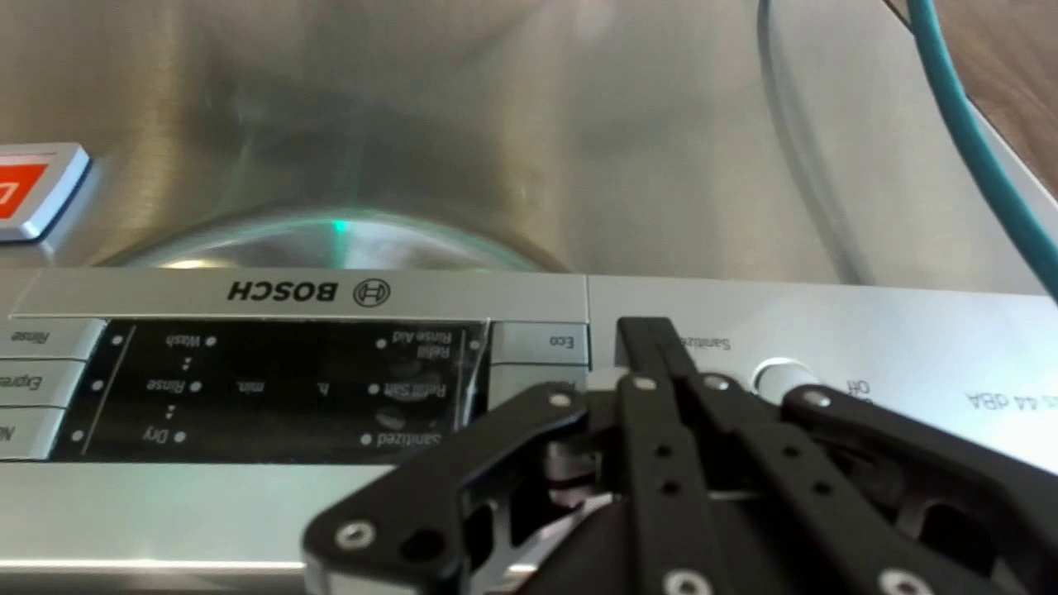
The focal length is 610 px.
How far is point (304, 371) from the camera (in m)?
0.181
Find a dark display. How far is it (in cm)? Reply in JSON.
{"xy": [254, 391], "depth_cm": 17.7}
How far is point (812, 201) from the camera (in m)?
0.259
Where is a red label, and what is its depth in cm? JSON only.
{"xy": [20, 176], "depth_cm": 24.2}
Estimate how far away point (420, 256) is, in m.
0.234
